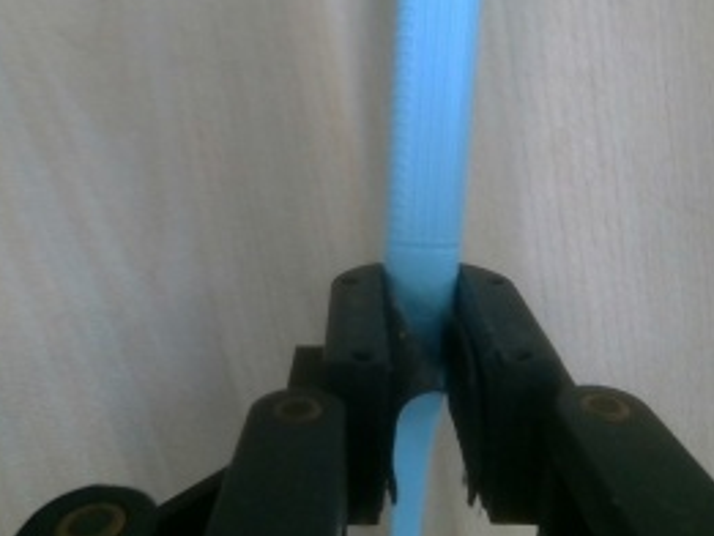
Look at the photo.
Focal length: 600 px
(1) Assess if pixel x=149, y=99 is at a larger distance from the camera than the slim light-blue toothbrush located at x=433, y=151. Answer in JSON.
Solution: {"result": true}
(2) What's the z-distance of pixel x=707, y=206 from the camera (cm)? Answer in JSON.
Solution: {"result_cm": 12.3}
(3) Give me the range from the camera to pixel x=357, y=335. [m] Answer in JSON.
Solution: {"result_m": 0.076}
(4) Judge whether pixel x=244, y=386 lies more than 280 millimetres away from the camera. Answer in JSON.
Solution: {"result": false}
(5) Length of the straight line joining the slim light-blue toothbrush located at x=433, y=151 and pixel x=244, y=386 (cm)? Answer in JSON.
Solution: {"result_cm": 7.9}
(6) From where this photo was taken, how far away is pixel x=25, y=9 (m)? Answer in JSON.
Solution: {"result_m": 0.117}
